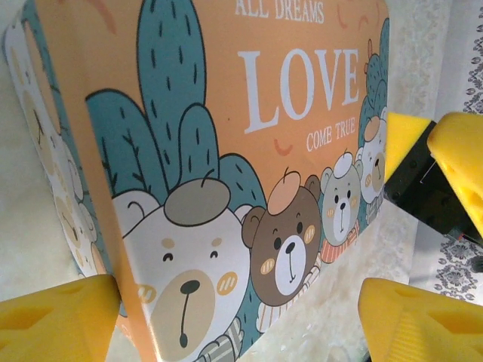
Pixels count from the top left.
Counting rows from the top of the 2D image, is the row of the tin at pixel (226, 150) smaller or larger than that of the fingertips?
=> Smaller.
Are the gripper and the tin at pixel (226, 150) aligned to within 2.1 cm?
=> No.
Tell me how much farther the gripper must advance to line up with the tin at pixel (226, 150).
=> 0.5 in.
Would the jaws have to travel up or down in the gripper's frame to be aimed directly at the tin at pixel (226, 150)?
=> Up.
